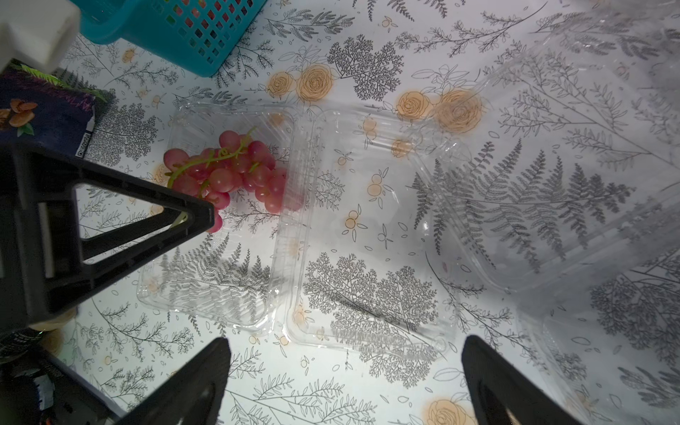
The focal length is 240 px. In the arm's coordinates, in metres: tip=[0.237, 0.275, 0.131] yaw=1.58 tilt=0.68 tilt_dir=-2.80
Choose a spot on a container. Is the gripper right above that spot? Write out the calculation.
Container: pixel (225, 278)
Spot straight below the gripper: (378, 301)
Gap right in the image: about -0.159 m
Gap up in the image: about 0.014 m
Image right, in the arm's axes = (cos(yaw), sin(yaw)) = (cos(1.58), sin(1.58)) = (-0.009, 1.000)
Image up, in the arm's axes = (-sin(yaw), cos(yaw)) = (-1.000, -0.009)
Move = gap right * image right + gap up * image up = -0.159 * (-0.009, 1.000) + 0.014 * (-1.000, -0.009) = (-0.013, -0.159) m
New position = tip + move = (0.237, 0.275) + (-0.013, -0.159) = (0.224, 0.116) m
Length of the move = sqrt((-0.013)^2 + (-0.159)^2) = 0.160 m
Lined up (within 0.02 m)? 0.160 >= 0.02, so no
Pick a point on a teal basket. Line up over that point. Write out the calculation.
Teal basket: pixel (192, 31)
Spot straight below the gripper: (378, 301)
Gap right in the image: about -0.171 m
Gap up in the image: about 0.238 m
Image right, in the arm's axes = (cos(yaw), sin(yaw)) = (cos(1.58), sin(1.58)) = (-0.009, 1.000)
Image up, in the arm's axes = (-sin(yaw), cos(yaw)) = (-1.000, -0.009)
Move = gap right * image right + gap up * image up = -0.171 * (-0.009, 1.000) + 0.238 * (-1.000, -0.009) = (-0.236, -0.173) m
New position = tip + move = (0.237, 0.275) + (-0.236, -0.173) = (0.001, 0.102) m
Length of the move = sqrt((-0.236)^2 + (-0.173)^2) = 0.293 m
Lined up before moving (within 0.02 m)? 0.293 >= 0.02, so no
